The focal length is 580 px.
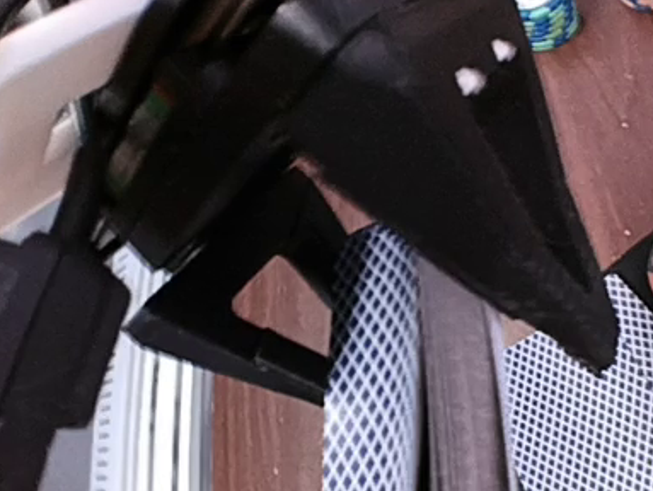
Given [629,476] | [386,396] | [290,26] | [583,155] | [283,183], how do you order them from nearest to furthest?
[290,26], [386,396], [283,183], [629,476], [583,155]

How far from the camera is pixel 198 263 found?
5.18 inches

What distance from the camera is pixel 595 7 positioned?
273mm

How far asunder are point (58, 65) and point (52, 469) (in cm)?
48.7

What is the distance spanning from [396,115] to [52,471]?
50.5cm

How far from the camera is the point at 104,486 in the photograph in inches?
15.36

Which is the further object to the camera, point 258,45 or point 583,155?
point 583,155

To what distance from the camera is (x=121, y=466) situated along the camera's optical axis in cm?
38.3

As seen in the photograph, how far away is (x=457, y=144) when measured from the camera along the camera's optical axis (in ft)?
0.240

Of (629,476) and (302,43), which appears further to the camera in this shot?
(629,476)

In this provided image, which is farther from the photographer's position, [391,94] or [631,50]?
[631,50]

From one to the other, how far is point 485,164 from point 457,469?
0.138ft

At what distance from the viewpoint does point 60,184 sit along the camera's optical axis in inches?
3.90

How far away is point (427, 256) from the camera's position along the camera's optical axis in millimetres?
86

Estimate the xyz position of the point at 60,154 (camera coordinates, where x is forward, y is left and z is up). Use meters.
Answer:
(0.095, 0.047, 0.017)

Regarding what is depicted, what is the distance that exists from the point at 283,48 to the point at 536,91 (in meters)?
0.060

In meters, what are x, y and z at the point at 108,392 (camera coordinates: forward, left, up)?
(0.427, 0.174, -0.112)

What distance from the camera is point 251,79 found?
7.5 centimetres

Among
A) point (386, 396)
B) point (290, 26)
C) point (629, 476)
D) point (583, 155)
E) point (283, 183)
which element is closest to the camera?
point (290, 26)

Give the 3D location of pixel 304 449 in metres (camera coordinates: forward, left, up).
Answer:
(0.287, 0.013, -0.105)

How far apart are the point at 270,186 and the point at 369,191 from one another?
76 millimetres

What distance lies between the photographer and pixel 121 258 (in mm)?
474
